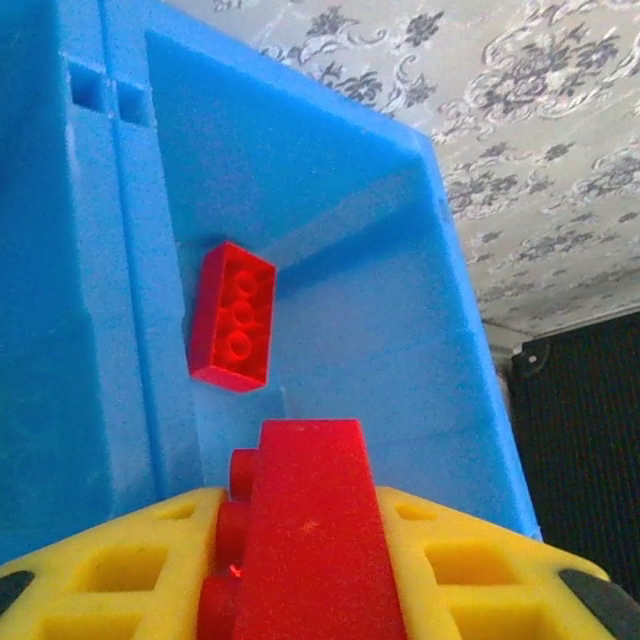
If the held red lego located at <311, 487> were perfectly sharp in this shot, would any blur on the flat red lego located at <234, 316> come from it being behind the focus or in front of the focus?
behind the focus
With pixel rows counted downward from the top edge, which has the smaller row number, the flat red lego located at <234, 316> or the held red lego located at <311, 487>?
the flat red lego
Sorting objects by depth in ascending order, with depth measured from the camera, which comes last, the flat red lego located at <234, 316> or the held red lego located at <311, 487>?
the flat red lego
